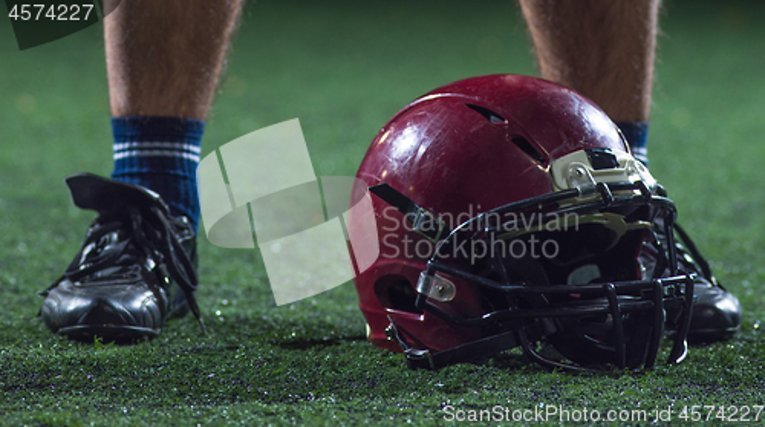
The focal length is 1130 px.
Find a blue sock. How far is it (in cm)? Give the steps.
Position in the image: (161, 158)
Opposite edges: (129, 117), (198, 224)
Apparent span = sqrt((198 - 129)^2 + (224 - 117)^2) = 127 px
Physical span: about 13.5 cm
Distance = focal length * physical span / apparent span = 1130 * 13.5 / 127 = 120.1 cm
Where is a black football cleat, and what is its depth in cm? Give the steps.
Position in the image: (123, 267)
Opposite edges: (101, 337), (147, 190)
Apparent span = sqrt((147 - 101)^2 + (337 - 190)^2) = 154 px
Physical span: about 15.3 cm
Distance = focal length * physical span / apparent span = 1130 * 15.3 / 154 = 112.3 cm
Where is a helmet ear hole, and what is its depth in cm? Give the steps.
Position in the image: (397, 293)
Opposite edges: (377, 280), (421, 311)
Apparent span = sqrt((421 - 377)^2 + (311 - 280)^2) = 54 px
Physical span: about 5.0 cm
Distance = focal length * physical span / apparent span = 1130 * 5.0 / 54 = 104.6 cm
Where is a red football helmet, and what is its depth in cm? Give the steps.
Position in the image: (517, 231)
Opposite edges: (364, 158), (689, 317)
Apparent span = sqrt((689 - 364)^2 + (317 - 158)^2) = 362 px
Physical span: about 30.9 cm
Distance = focal length * physical span / apparent span = 1130 * 30.9 / 362 = 96.5 cm
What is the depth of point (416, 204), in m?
0.97
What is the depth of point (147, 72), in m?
1.21
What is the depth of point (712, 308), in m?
1.10
